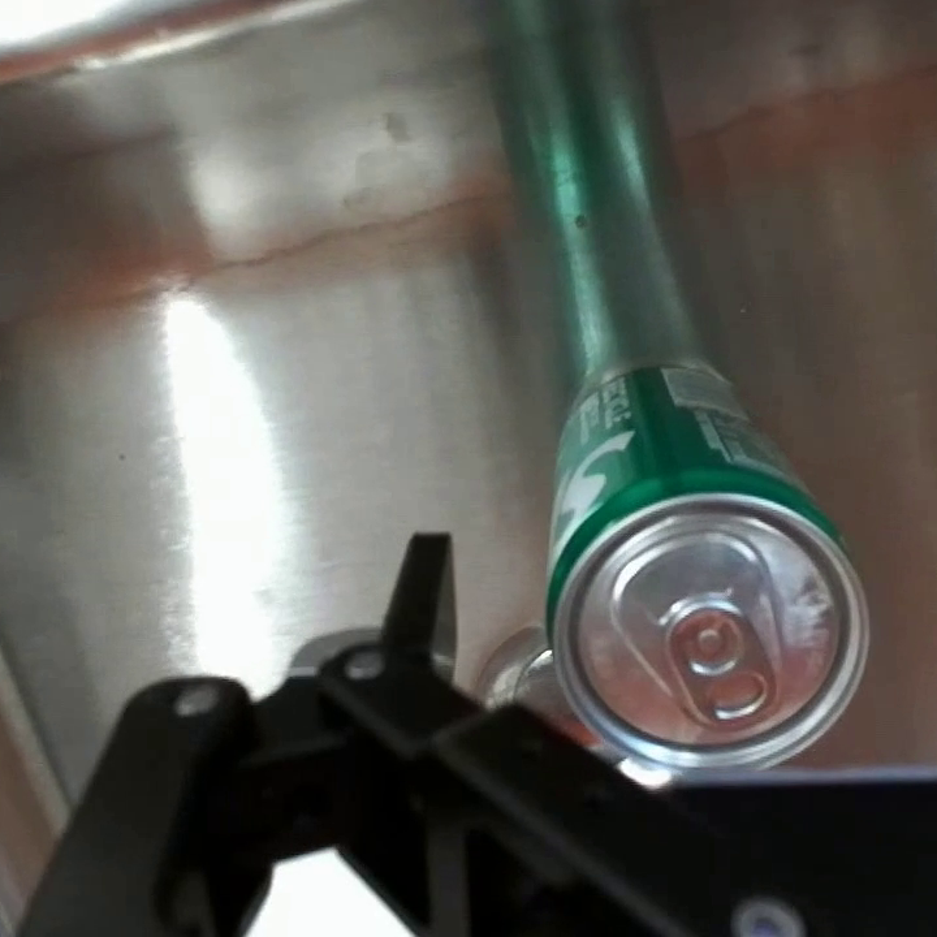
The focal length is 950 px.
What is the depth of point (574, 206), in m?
0.234
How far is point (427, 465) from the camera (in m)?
0.255
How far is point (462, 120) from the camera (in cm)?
22.9
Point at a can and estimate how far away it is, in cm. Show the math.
Location: (704, 600)
Edge pixels: (551, 568), (851, 568)
Size in pixels = 851 - 551 = 300 px
Real size ≈ 5.0 cm
Depth = focal length · real size / size in pixels = 950 · 5.0 / 300 = 15.8 cm
